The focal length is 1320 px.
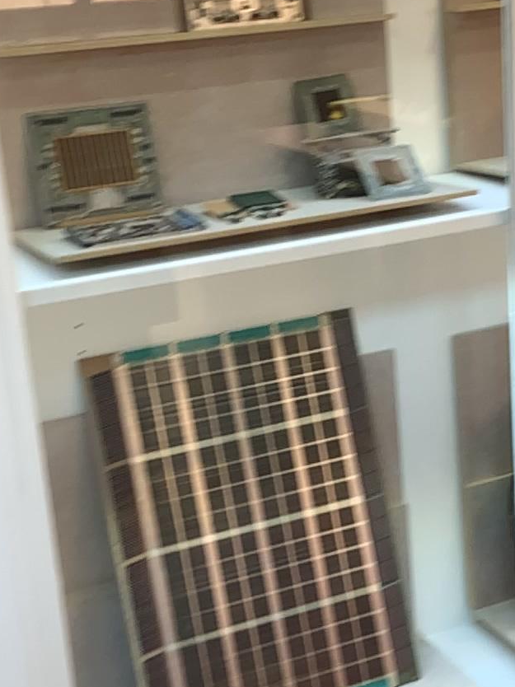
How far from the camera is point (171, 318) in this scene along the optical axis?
7.78ft

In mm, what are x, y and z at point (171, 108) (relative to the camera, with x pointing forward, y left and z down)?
(2224, 144, -397)

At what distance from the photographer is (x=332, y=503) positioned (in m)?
2.46

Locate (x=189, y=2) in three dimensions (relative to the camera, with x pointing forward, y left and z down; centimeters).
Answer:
(220, 11, -57)

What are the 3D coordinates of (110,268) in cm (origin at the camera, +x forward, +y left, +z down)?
(197, 22, -11)

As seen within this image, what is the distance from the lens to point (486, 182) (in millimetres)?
2291

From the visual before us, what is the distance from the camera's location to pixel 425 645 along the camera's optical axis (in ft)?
8.94

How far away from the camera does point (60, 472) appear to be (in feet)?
7.64

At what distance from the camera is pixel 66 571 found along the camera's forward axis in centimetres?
235

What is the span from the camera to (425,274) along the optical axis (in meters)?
2.57

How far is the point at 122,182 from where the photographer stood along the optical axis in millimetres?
2204

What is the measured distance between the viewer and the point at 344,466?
2.47 meters
